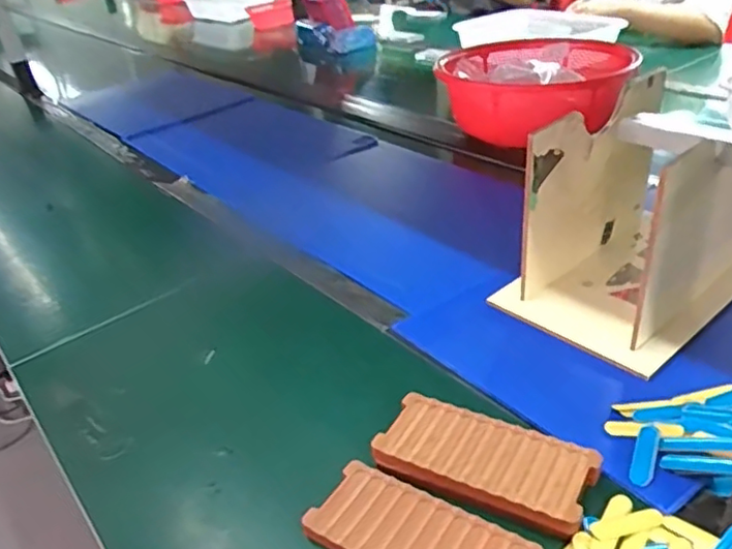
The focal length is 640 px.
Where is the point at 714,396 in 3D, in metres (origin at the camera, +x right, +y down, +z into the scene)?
(0.319, 0.112, 0.583)

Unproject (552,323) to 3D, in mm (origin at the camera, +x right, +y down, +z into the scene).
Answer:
(208, 54, 715)

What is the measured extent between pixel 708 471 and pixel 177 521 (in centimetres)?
43.9

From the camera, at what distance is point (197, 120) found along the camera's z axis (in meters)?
1.51

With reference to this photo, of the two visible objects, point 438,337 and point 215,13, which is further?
point 215,13

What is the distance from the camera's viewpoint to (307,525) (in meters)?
0.50

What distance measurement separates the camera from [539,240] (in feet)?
2.38

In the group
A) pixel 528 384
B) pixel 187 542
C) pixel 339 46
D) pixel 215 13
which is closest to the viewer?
pixel 187 542

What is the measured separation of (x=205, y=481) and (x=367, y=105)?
100.2 centimetres

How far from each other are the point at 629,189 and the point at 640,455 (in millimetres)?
389

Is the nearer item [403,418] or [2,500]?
[403,418]

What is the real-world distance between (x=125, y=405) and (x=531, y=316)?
0.45 metres

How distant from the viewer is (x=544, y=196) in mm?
694

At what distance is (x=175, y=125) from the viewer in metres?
1.47

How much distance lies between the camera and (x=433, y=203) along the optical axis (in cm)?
122.2

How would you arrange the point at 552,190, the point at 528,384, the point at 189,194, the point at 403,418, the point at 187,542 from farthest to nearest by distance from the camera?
the point at 189,194 > the point at 552,190 > the point at 528,384 > the point at 403,418 > the point at 187,542

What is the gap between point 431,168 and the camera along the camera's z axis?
121.8cm

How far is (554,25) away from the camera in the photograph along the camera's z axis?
1.76 m

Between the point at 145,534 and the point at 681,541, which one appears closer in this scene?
the point at 681,541

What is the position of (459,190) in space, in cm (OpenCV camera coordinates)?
(17.5, -15.6, 121.2)

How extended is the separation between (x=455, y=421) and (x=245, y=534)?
0.20 metres

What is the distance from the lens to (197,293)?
0.82m

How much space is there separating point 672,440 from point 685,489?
45mm
